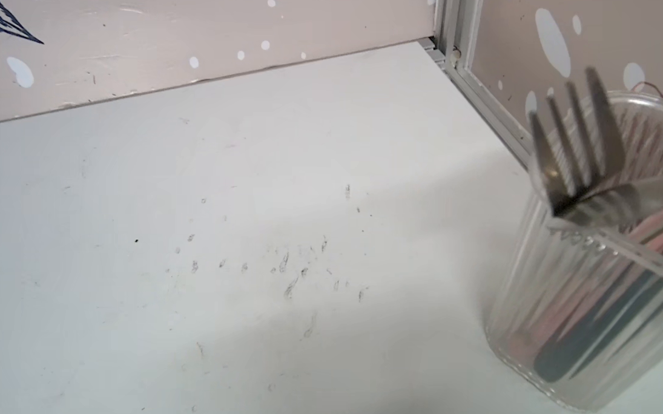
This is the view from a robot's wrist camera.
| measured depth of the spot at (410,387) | 21 cm |
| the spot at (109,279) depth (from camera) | 27 cm |
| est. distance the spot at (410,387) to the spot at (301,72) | 32 cm |
